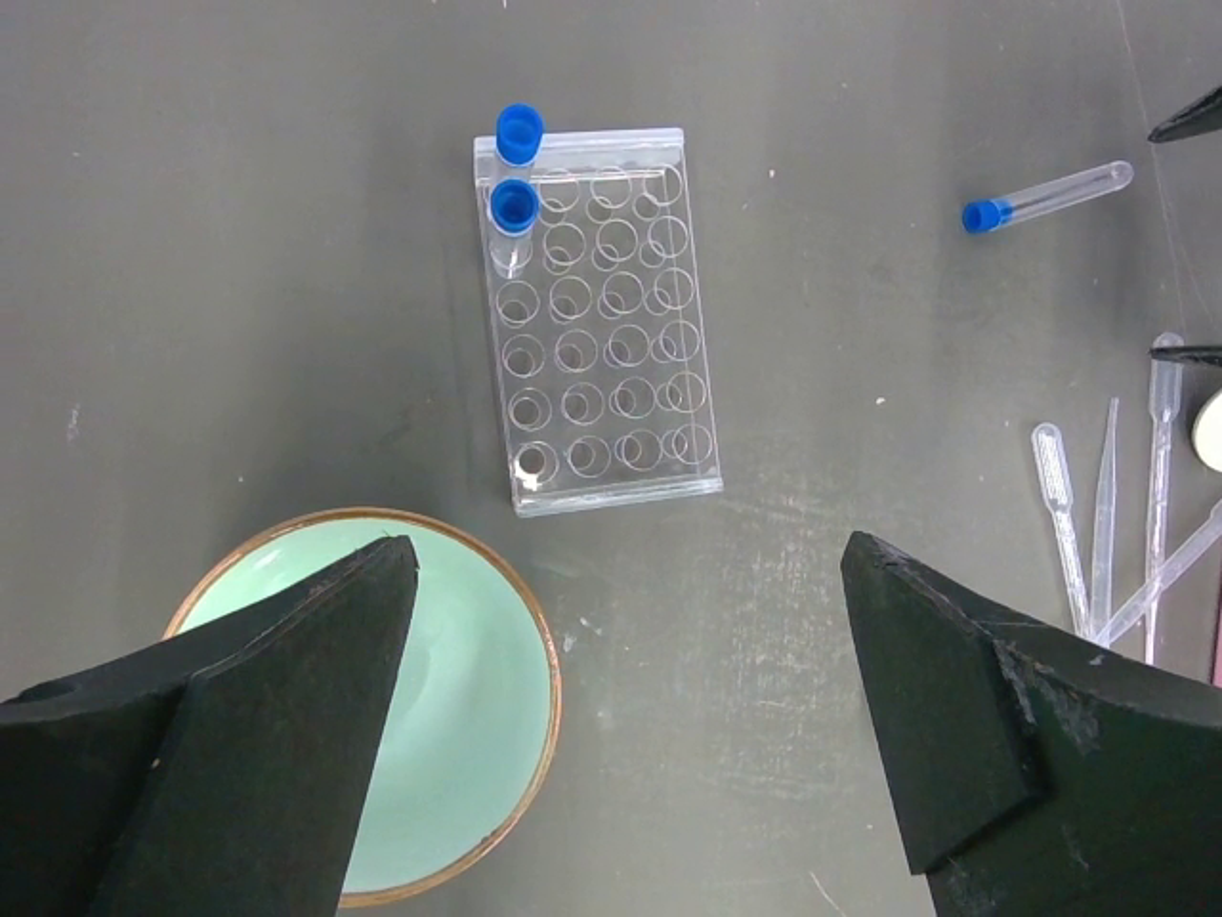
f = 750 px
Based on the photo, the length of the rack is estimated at 5.5 inches.
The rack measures 3.3 inches across.
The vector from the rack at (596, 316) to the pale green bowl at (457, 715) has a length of 6.3 inches.
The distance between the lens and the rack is 11.7 inches.
